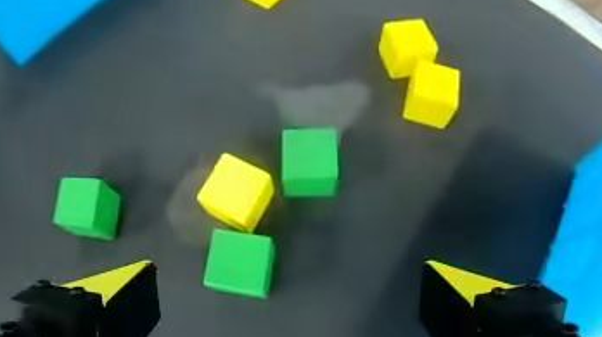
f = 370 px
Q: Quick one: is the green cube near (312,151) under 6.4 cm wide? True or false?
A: True.
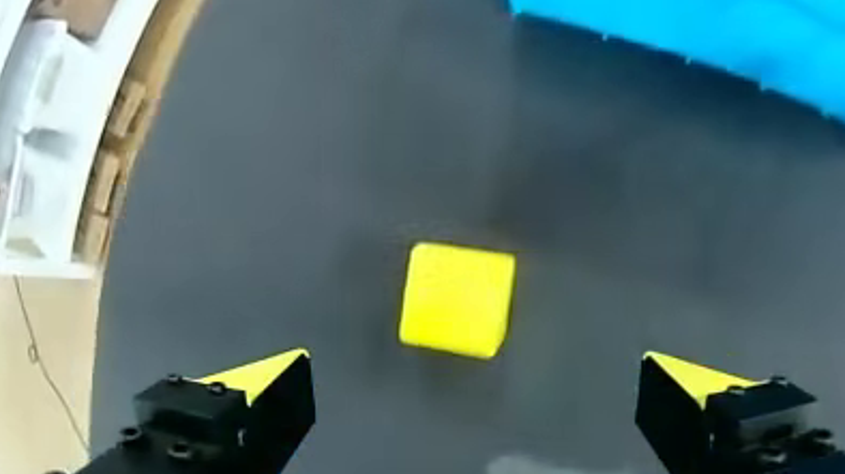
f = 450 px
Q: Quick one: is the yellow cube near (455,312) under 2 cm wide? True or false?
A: False.
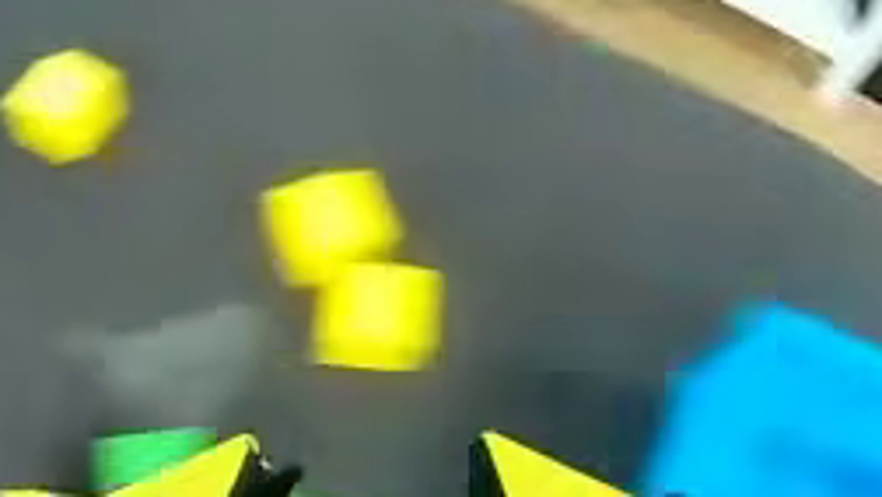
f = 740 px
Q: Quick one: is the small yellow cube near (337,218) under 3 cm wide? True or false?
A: False.
